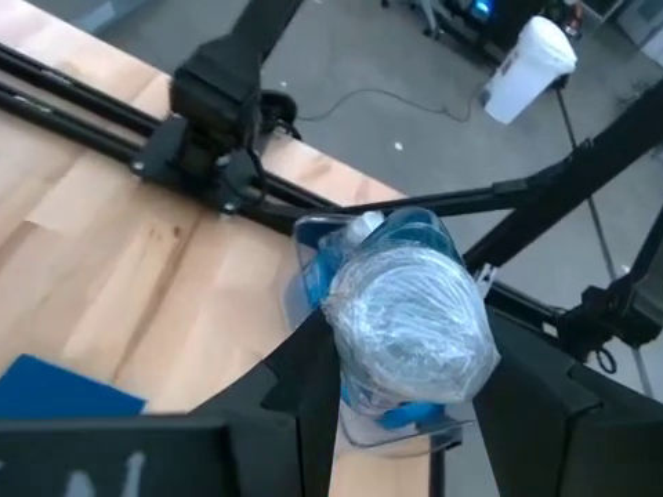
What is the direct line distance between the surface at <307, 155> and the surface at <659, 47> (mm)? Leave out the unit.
5720

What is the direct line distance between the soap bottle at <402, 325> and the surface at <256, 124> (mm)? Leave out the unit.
448

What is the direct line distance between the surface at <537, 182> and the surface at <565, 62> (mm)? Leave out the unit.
2899

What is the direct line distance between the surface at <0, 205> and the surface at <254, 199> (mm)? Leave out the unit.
249

